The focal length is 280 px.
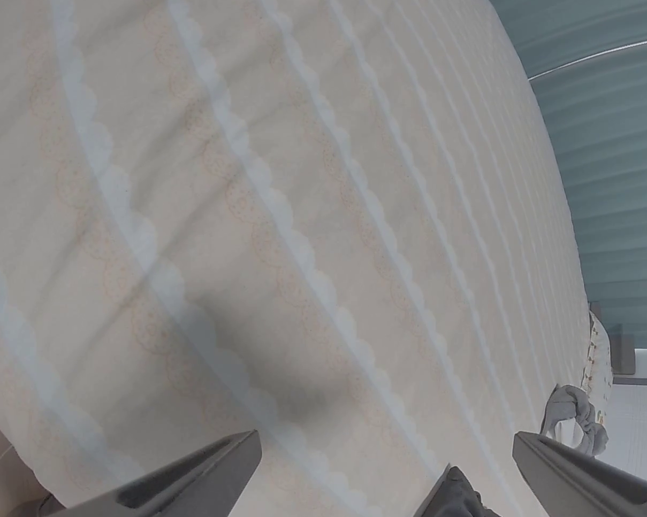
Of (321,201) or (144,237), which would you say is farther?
(321,201)

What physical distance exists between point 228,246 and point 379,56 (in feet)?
0.836

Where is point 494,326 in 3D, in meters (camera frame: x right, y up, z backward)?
(0.224, -0.086, -0.314)

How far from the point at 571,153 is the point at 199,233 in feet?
5.378

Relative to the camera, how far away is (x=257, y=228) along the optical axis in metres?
0.167

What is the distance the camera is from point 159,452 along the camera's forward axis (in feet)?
0.368

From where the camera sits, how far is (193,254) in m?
0.145

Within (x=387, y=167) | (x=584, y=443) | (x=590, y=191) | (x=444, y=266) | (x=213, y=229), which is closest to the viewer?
(x=213, y=229)

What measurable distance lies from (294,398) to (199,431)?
0.191 feet

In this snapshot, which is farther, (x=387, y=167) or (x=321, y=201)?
(x=387, y=167)

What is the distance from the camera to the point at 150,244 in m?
0.134

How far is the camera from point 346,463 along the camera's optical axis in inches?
6.51

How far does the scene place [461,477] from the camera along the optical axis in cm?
21.0

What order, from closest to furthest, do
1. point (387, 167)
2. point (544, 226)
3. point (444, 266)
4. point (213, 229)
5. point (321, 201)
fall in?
point (213, 229) → point (321, 201) → point (387, 167) → point (444, 266) → point (544, 226)

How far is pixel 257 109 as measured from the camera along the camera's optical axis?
17.9 centimetres

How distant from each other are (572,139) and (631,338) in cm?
129.4

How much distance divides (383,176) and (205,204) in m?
0.147

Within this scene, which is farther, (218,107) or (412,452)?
(412,452)

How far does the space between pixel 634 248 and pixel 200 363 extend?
5.995 ft

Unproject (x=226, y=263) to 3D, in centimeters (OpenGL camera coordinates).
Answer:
(-5.3, -0.2, -15.3)

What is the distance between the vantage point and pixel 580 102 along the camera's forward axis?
0.898 m

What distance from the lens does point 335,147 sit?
211 mm

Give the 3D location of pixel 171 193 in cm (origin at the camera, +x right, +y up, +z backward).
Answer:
(-8.1, 3.6, -14.4)
